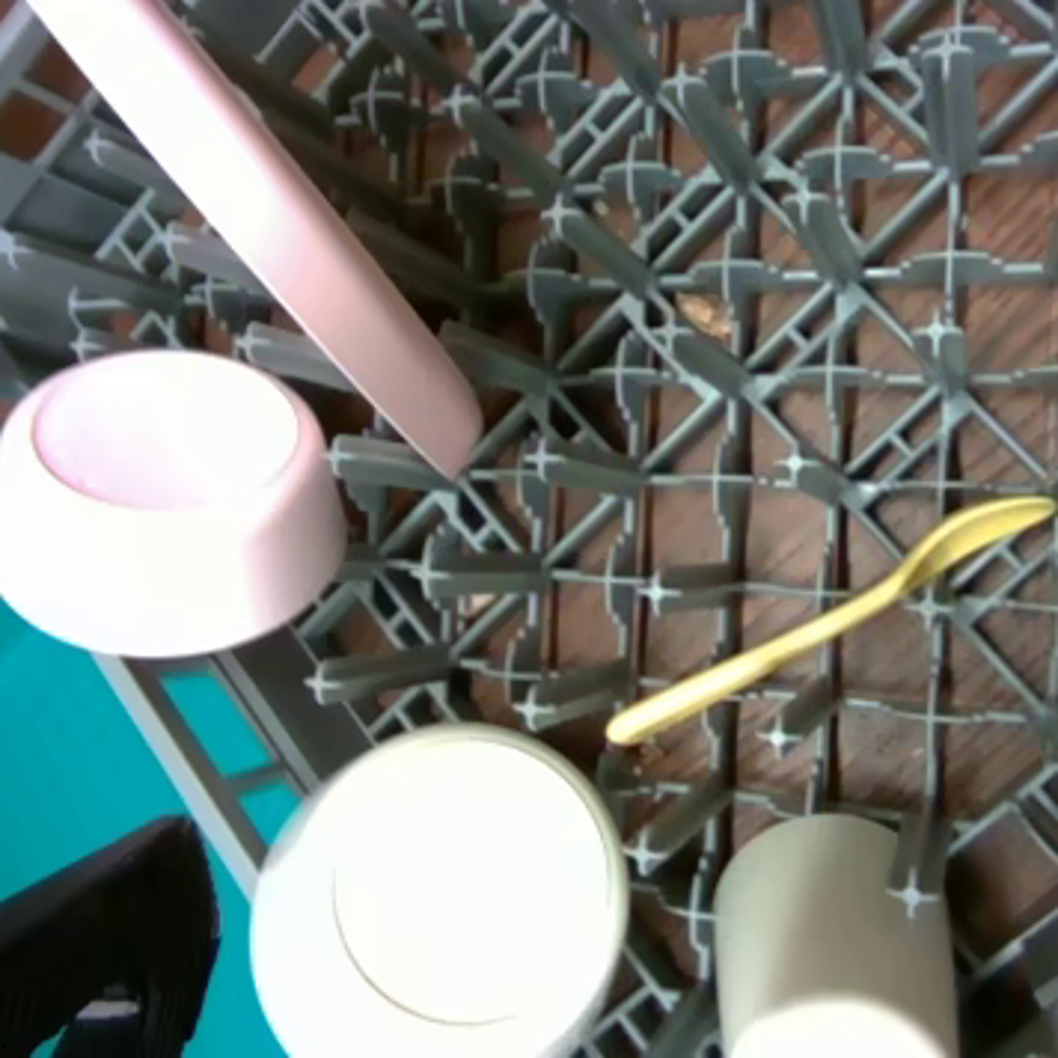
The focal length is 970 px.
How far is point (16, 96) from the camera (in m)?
0.373
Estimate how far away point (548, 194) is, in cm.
37.5
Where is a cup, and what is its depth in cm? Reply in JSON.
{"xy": [167, 527], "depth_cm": 30.0}
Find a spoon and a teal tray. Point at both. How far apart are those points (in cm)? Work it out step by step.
Spoon: pixel (1005, 518), depth ≈ 30.7 cm
Teal tray: pixel (1, 777), depth ≈ 47.0 cm
Offset across the image ≈ 45.1 cm
Depth offset = 47.0 - 30.7 = 16.3 cm
Total distance = sqrt(offset across the image^2 + depth offset^2) = sqrt(45.1^2 + 16.3^2) = 48.0 cm
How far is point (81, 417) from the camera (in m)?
0.316
